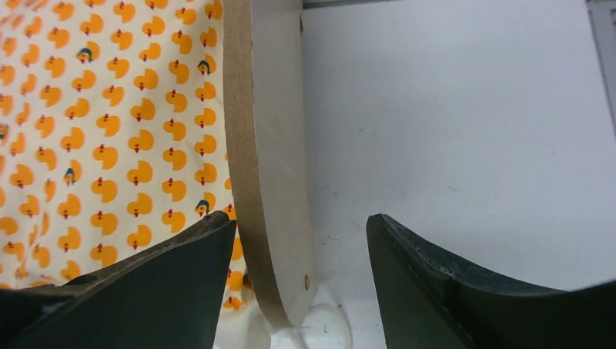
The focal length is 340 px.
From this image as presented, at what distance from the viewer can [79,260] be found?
21.5cm

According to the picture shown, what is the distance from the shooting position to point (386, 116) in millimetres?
394

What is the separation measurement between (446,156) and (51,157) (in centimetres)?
36.4

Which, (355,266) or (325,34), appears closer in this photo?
(355,266)

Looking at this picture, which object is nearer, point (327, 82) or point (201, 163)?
point (201, 163)

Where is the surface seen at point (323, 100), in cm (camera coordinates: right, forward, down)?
(1.9, 40.6, -8.9)

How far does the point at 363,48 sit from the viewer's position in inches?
16.29

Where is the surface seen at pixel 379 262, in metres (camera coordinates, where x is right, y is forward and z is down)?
(0.027, 0.124, 0.033)

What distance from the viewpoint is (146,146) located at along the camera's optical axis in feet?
0.738

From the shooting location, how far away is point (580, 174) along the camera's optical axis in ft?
1.182

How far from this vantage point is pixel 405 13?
0.418 meters

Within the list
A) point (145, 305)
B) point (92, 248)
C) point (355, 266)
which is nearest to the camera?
point (145, 305)

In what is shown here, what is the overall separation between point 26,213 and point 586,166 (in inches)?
20.47

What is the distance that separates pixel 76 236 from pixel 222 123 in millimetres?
123

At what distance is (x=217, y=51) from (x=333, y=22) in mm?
217

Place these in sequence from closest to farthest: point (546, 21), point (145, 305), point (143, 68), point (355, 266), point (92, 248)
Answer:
point (145, 305)
point (92, 248)
point (143, 68)
point (355, 266)
point (546, 21)

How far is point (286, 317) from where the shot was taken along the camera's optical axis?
0.171 metres

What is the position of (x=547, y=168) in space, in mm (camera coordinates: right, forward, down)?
(264, 365, -7)

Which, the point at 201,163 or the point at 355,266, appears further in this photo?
the point at 355,266

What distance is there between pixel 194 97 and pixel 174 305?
0.193 m

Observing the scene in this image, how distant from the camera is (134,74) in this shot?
0.235 m

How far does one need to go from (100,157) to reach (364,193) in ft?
0.853

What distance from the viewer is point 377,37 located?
1.361 ft
